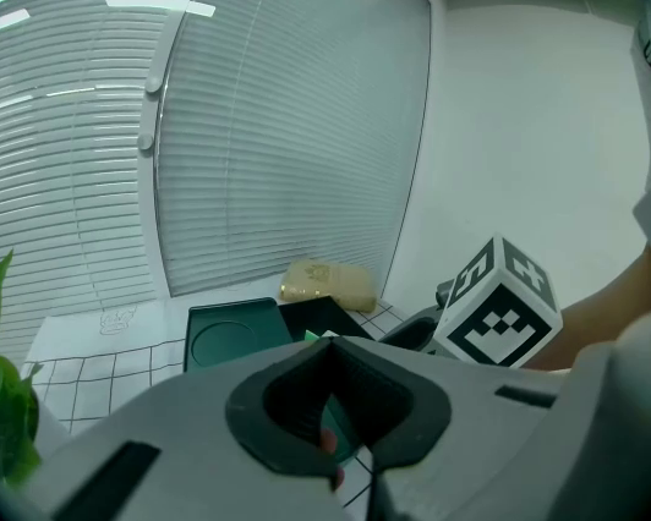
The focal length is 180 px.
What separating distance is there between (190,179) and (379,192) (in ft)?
2.36

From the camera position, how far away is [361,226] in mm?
787

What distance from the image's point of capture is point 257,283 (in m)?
0.48

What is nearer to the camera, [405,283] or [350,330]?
[350,330]

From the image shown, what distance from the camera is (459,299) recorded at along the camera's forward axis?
0.11 m

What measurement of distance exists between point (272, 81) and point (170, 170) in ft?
1.05

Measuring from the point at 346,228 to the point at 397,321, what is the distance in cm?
43.2

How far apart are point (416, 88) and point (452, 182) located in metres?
0.52

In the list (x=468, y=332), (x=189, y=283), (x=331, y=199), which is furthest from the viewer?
(x=331, y=199)

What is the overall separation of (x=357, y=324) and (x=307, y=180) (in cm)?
42.9

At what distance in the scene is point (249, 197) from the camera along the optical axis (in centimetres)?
43.2

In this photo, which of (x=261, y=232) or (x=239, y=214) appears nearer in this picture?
(x=239, y=214)

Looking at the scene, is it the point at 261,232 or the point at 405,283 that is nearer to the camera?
the point at 261,232

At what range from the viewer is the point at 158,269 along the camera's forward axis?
0.33 m

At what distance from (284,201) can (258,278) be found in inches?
9.58

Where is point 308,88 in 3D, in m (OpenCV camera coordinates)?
(-0.047, -0.474, 0.390)

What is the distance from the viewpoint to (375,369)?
0.07m

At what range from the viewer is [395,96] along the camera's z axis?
59.6cm

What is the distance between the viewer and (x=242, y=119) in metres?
0.34

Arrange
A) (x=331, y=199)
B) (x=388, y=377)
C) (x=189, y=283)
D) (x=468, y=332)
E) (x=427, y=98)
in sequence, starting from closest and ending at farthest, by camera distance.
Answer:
(x=388, y=377) → (x=468, y=332) → (x=189, y=283) → (x=331, y=199) → (x=427, y=98)

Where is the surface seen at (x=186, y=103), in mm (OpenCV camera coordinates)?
(-285, -315, 246)

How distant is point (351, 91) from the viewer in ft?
1.54

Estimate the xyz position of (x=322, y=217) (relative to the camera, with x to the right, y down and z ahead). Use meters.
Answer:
(-0.011, -0.149, 0.618)
